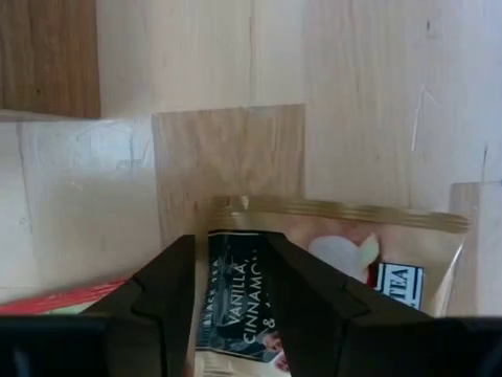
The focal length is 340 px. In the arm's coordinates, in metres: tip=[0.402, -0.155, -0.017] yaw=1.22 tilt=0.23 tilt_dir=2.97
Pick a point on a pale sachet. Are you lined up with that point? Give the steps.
Pale sachet: pixel (341, 251)
Going straight down, the gripper lands at: (233, 251)
Error right in the picture ≈ 0.028 m
Error up in the picture ≈ 0.005 m
Picture right, in the arm's axes = (cos(yaw), sin(yaw)) = (cos(1.22), sin(1.22)) = (0.344, 0.939)
Picture up, in the arm's axes = (-sin(yaw), cos(yaw)) = (-0.939, 0.344)
Move = error right · picture right + error up · picture up = 0.028 · (0.344, 0.939) + 0.005 · (-0.939, 0.344) = (0.005, 0.028) m
Target = tip + move = (0.402, -0.155) + (0.005, 0.028) = (0.407, -0.127) m
Distance to move = √(0.005² + 0.028²) = 0.028 m
Lined up (within 0.02 m)? 0.028 ≥ 0.02, so no
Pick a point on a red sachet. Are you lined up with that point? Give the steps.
Red sachet: pixel (49, 304)
Going straight down, the gripper lands at: (233, 251)
Error right in the picture ≈ -0.054 m
Error up in the picture ≈ -0.011 m
Picture right, in the arm's axes = (cos(yaw), sin(yaw)) = (cos(1.22), sin(1.22)) = (0.344, 0.939)
Picture up, in the arm's axes = (-sin(yaw), cos(yaw)) = (-0.939, 0.344)
Move = error right · picture right + error up · picture up = -0.054 · (0.344, 0.939) + (-0.011) · (-0.939, 0.344) = (-0.008, -0.054) m
Target = tip + move = (0.402, -0.155) + (-0.008, -0.054) = (0.394, -0.209) m
Distance to move = √((-0.008)² + (-0.054)²) = 0.055 m
Lined up (within 0.02 m)? 0.055 ≥ 0.02, so no
